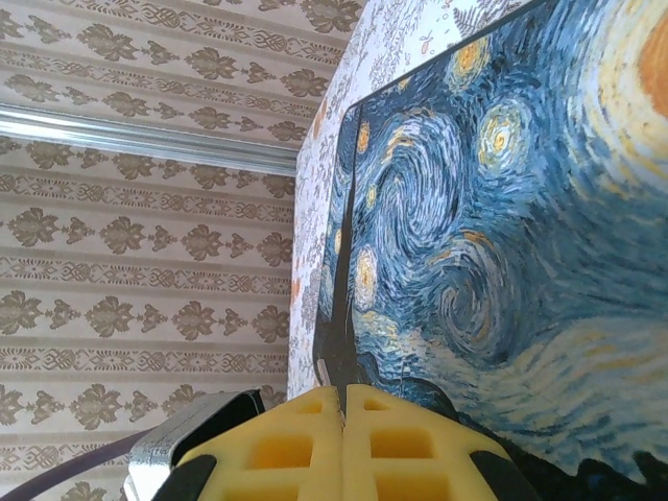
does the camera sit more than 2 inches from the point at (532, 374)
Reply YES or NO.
YES

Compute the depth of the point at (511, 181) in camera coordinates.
3.7 inches

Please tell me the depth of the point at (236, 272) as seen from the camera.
29.8 inches

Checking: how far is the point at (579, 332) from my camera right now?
2.9 inches

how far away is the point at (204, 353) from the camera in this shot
27.8 inches

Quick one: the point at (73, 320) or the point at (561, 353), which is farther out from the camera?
The point at (73, 320)

